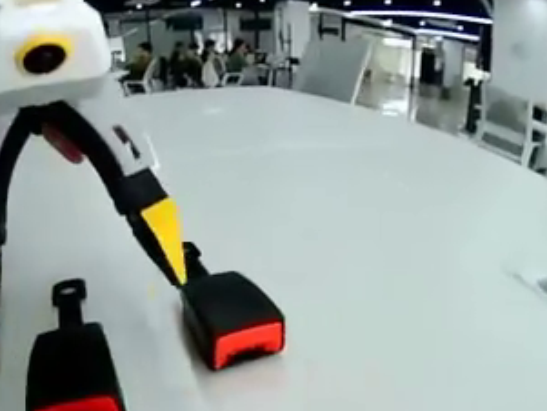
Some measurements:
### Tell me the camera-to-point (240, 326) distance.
Approx. 20.7 centimetres.

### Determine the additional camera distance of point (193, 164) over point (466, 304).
Approx. 29.5 centimetres.

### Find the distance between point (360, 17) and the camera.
Approx. 637.6 centimetres.

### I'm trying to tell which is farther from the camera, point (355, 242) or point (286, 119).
Point (286, 119).

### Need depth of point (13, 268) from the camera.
Approx. 29.2 centimetres.

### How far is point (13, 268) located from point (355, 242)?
Approx. 33.1 centimetres.

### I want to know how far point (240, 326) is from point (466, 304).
Approx. 20.6 centimetres.

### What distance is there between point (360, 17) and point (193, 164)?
Approx. 697.4 centimetres.

